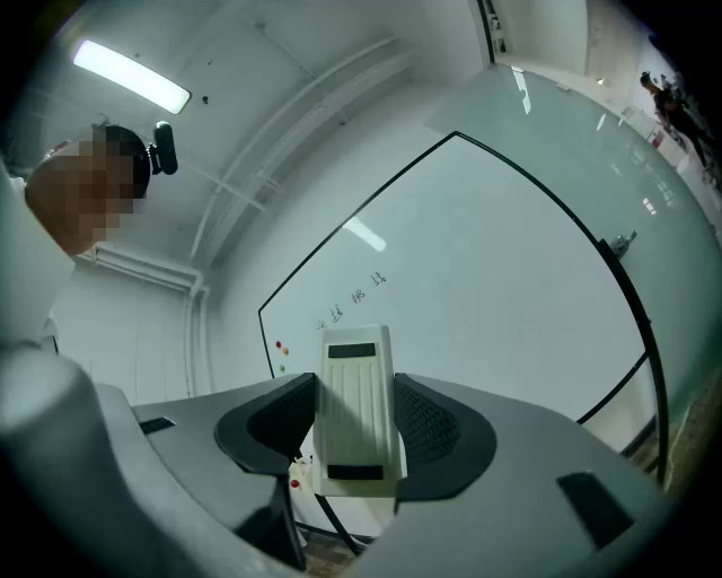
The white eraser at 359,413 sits 9.7 cm from the camera.
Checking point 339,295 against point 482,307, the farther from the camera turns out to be point 339,295.
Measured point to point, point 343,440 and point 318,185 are 169.7 cm apart.
